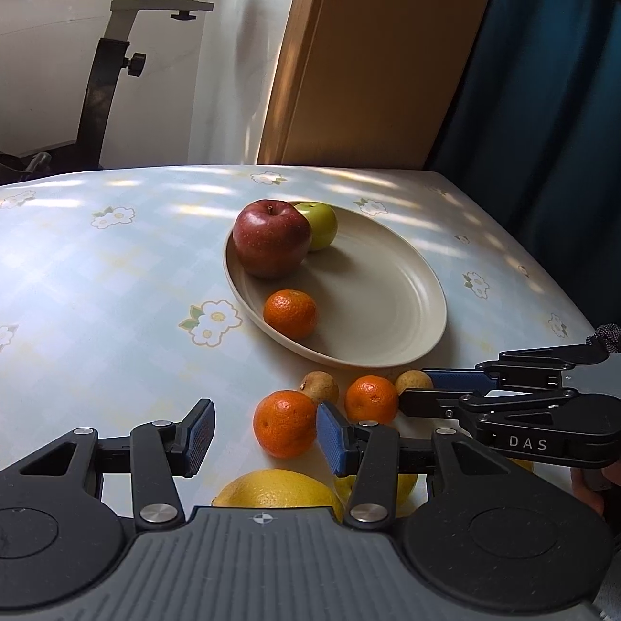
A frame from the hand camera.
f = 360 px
Any idea how wide the fruit @ column 271, row 233 is? (in centimetres) A rough figure will do.
~6 cm

Depth estimate for the fruit @ column 271, row 233, please. (in centimetres) A rough figure will do.
~25 cm

